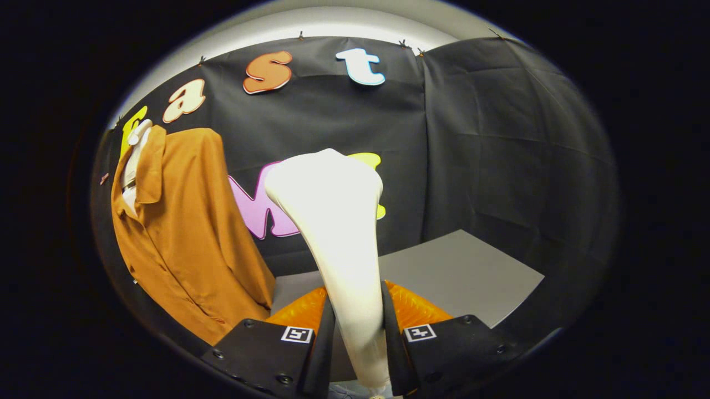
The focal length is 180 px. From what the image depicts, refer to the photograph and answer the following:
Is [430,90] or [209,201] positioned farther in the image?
[430,90]

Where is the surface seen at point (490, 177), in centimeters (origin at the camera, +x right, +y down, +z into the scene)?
(55.3, -14.6, 61.3)

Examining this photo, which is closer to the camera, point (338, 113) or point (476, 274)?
point (476, 274)

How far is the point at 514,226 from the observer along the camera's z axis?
551mm

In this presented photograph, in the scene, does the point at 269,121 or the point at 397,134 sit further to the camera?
the point at 397,134

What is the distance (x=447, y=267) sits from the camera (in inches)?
13.28

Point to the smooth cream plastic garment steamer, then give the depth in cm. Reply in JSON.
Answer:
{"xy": [333, 221], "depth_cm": 11.3}

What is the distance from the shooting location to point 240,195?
54.7 cm

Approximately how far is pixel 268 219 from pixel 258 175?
7.45 inches

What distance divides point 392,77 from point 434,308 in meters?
0.937

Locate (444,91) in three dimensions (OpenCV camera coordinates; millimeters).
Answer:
(405, -635, 621)

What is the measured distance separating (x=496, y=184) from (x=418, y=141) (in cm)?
42.6

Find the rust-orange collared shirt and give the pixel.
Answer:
(183, 232)

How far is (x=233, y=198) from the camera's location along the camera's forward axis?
9.37 inches

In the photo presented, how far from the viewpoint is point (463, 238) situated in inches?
16.99

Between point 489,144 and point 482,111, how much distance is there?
0.573 ft

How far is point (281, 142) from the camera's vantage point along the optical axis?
58.0 cm

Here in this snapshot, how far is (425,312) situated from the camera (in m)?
0.084

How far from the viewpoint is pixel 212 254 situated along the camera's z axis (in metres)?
0.189
